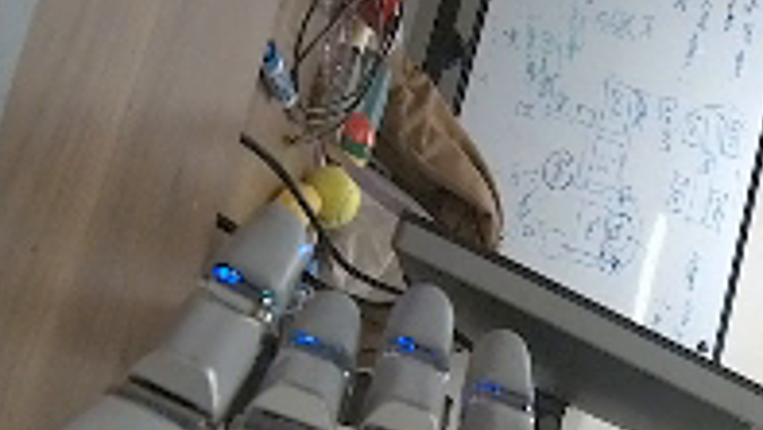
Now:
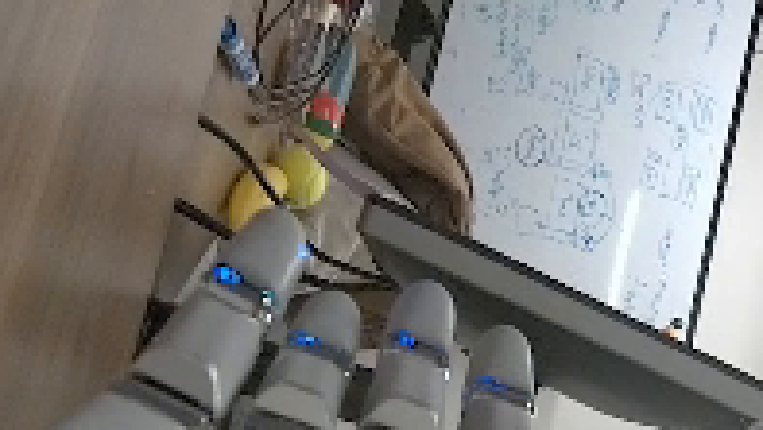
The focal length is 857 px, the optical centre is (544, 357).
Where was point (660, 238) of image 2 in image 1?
[686, 261]
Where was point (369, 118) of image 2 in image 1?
[401, 139]
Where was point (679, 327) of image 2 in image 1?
[705, 349]
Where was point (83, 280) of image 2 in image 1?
[129, 290]
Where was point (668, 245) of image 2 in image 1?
[694, 269]
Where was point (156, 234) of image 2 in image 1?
[198, 247]
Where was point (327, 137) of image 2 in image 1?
[359, 157]
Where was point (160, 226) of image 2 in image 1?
[202, 240]
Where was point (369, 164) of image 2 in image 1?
[400, 185]
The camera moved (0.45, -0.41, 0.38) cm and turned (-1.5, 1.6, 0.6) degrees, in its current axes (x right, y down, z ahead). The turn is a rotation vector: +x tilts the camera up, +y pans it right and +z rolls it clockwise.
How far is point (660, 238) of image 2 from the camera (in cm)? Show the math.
In image 1: (686, 261)
Lens distortion: small, but non-square pixels can throw off triangulation
Depth by eye: about 210.7 cm
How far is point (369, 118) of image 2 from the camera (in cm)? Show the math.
In image 1: (401, 139)
Lens distortion: small, but non-square pixels can throw off triangulation
Depth by eye: about 125.5 cm
